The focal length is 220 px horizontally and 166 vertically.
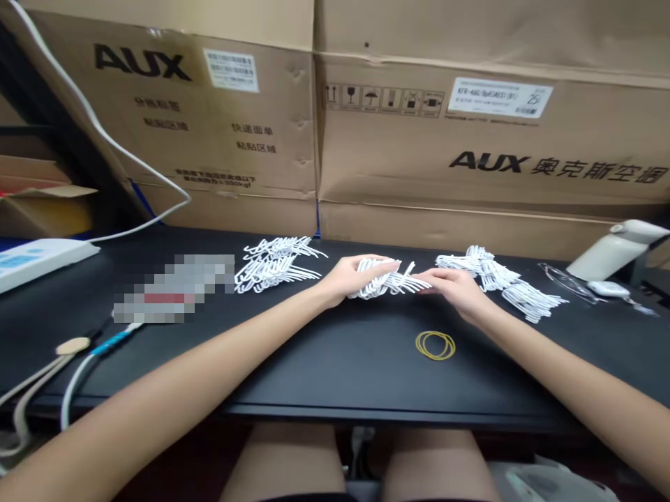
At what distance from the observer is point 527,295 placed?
1.030 feet

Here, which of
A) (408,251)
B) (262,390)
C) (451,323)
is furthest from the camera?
(408,251)

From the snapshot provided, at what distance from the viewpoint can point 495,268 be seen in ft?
1.192

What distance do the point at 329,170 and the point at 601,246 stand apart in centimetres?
59.7

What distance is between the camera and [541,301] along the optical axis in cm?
29.7

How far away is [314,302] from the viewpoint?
0.272 m

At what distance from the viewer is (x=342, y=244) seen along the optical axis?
54.5 cm

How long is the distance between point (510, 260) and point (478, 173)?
0.360 m

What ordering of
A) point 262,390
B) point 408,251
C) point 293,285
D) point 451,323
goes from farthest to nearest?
point 408,251, point 293,285, point 451,323, point 262,390

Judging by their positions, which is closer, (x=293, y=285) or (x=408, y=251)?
(x=293, y=285)

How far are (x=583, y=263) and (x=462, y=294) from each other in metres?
0.429

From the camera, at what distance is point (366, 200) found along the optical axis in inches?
17.66

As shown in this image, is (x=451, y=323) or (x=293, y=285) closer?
(x=451, y=323)

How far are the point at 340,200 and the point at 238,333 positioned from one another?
13.80 inches

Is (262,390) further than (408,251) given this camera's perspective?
No

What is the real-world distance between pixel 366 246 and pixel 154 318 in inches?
15.73

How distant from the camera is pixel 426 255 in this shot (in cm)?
48.7

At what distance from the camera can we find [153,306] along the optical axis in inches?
13.97

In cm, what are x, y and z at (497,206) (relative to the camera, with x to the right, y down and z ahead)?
(33.8, -12.3, 40.8)

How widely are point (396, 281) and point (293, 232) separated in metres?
0.335

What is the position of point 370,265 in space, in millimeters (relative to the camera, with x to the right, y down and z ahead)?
(53, 28, 318)

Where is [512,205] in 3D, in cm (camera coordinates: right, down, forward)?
(36.9, -12.6, 40.0)

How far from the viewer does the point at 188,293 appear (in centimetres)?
38.8
